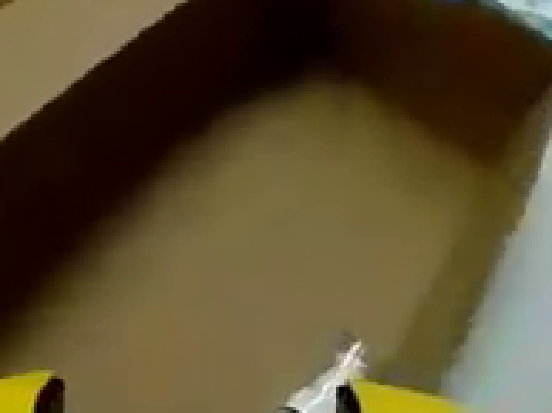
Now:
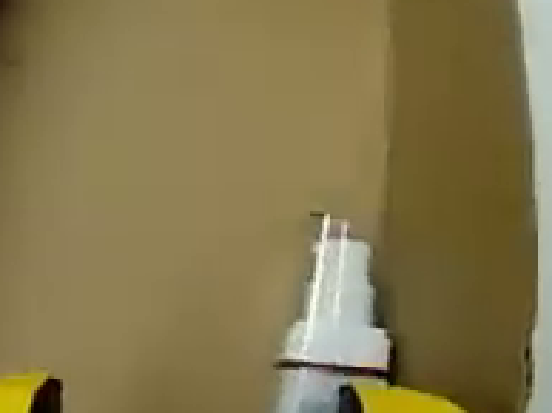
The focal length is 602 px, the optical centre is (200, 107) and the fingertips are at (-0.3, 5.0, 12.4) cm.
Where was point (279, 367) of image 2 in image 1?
[283, 410]
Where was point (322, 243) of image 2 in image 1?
[347, 355]
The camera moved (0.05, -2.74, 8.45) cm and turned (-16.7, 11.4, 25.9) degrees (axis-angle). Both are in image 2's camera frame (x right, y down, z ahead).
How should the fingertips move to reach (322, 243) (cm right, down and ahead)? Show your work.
Same point in image 1: (347, 355)
Lens distortion: too large to triangulate
Depth ≈ 16.1 cm
Right of the camera ≈ 3.4 cm
Down from the camera ≈ 3.8 cm
From the fingertips = (right, down, depth) − fingertips = (3.4, 3.8, 16.1) − (-0.3, 5.0, 12.4) = (3.7, -1.2, 3.7) cm
Between the fingers? no
